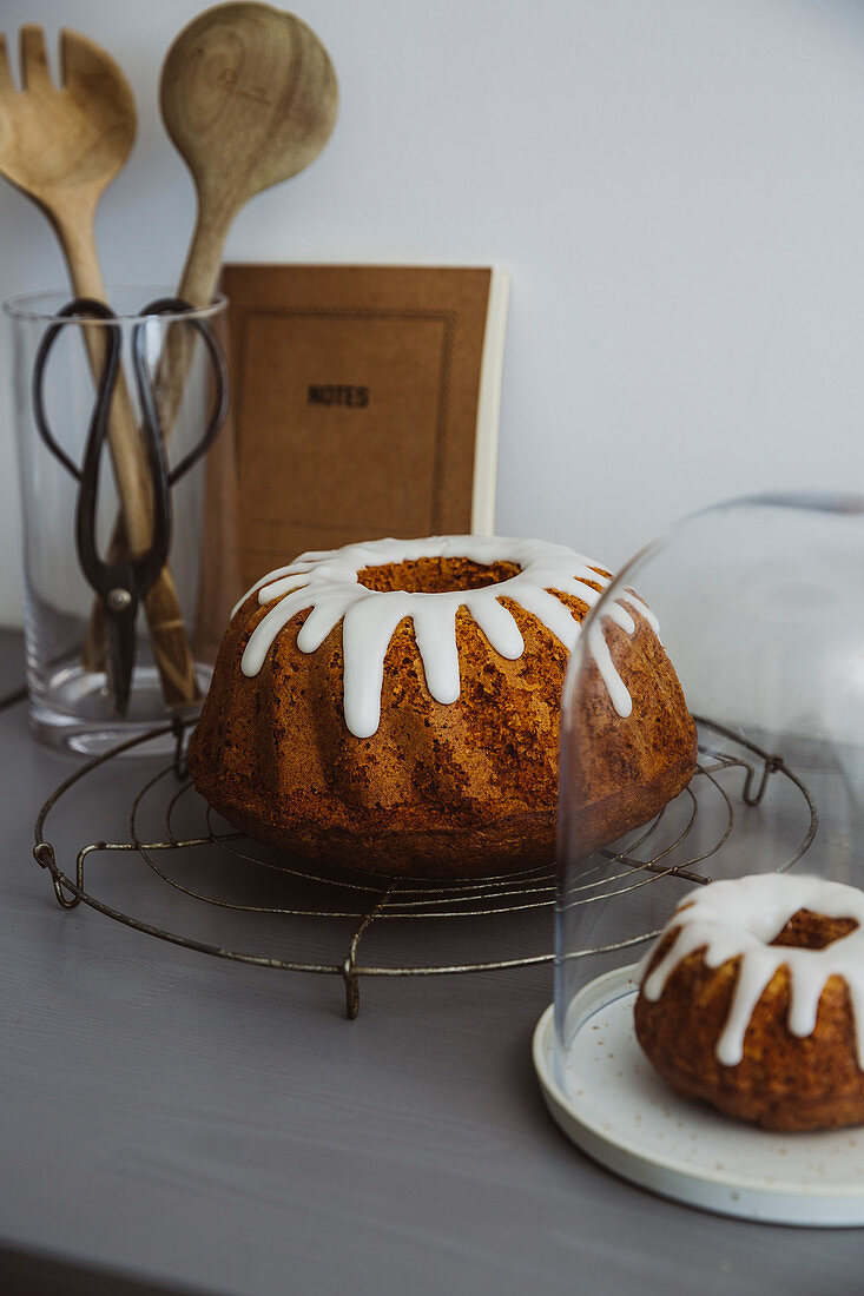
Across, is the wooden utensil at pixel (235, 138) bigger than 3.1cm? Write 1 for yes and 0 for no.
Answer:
1
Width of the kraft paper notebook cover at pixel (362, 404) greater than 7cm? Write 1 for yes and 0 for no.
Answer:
1
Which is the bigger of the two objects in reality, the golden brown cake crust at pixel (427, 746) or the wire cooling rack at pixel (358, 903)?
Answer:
The wire cooling rack.
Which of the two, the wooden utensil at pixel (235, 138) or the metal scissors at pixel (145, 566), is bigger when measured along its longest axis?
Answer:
The wooden utensil.
